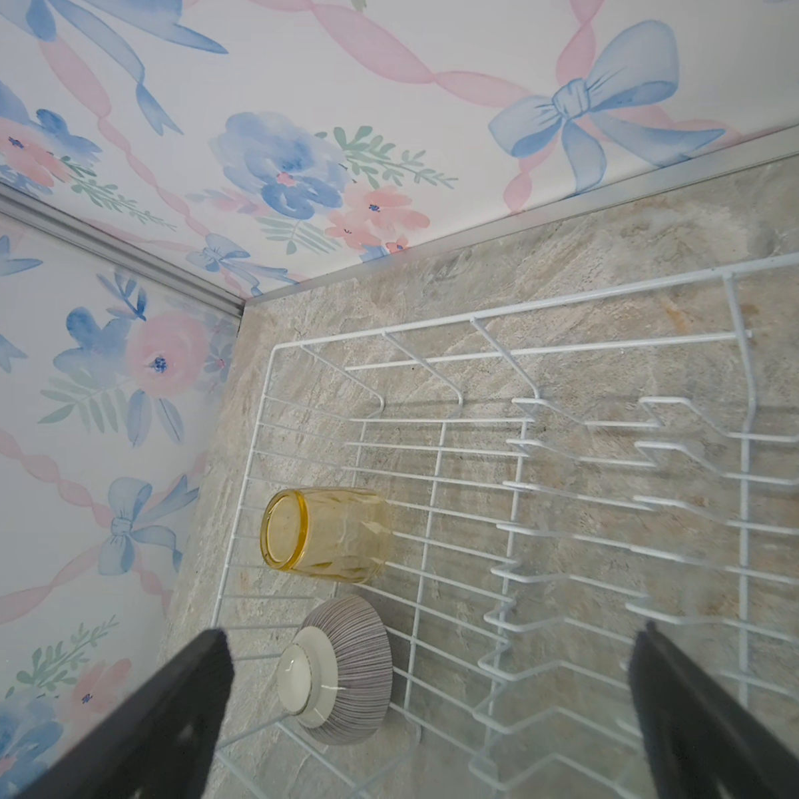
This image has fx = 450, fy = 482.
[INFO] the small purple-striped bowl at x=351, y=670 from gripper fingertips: 31.2 centimetres
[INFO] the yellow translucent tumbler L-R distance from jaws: left 8.1 centimetres
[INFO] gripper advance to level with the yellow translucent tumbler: 22.1 centimetres
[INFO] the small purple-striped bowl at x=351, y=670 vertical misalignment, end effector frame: down 25.6 centimetres
